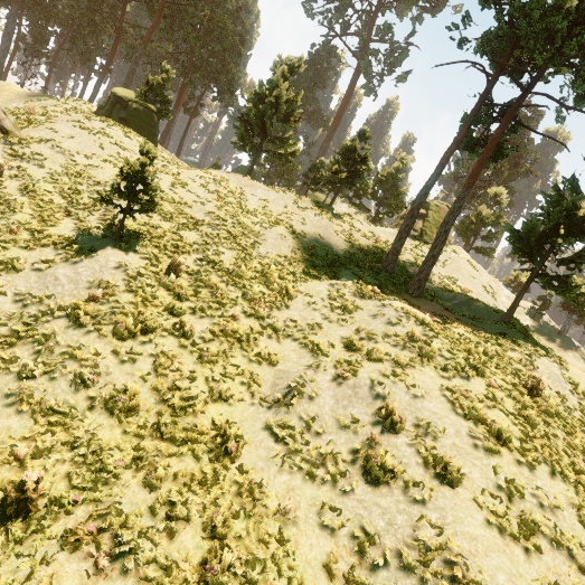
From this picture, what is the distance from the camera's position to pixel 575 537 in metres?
7.18

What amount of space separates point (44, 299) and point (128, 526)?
24.2 feet

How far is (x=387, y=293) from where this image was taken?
52.2ft

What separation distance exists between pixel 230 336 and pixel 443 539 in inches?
288

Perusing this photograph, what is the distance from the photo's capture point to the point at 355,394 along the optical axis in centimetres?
940

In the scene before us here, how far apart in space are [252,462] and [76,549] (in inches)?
126

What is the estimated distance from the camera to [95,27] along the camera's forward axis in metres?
51.2

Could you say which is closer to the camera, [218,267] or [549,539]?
[549,539]

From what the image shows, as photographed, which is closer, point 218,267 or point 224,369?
point 224,369

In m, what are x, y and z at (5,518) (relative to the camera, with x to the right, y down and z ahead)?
(-4.69, 3.69, 6.02)

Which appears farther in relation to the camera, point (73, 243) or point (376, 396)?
point (73, 243)

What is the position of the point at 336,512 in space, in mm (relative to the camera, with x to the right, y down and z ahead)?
(864, 4292, 6996)

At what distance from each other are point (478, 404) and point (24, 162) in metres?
21.0

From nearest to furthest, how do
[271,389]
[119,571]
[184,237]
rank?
[119,571], [271,389], [184,237]

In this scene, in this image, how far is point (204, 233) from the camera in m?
16.5

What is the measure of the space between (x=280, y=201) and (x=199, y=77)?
30820 mm

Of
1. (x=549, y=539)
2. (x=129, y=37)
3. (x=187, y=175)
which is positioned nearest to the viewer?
(x=549, y=539)

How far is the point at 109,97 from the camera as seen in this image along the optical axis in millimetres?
28099

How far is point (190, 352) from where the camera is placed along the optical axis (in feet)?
33.4

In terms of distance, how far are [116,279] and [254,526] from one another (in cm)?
863

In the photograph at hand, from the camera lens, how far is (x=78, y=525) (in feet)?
19.7

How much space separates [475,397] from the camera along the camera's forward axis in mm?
9930

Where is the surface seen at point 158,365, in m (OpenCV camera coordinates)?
(-3.45, 1.87, 9.38)
